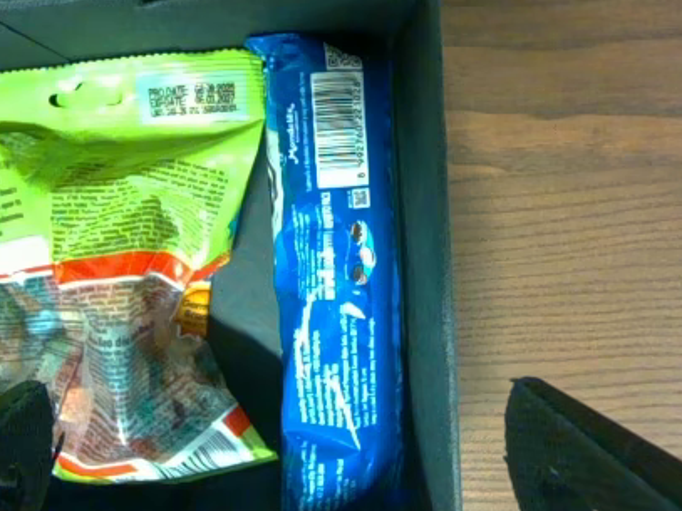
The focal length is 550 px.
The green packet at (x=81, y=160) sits 124 millimetres from the gripper's fingertips.
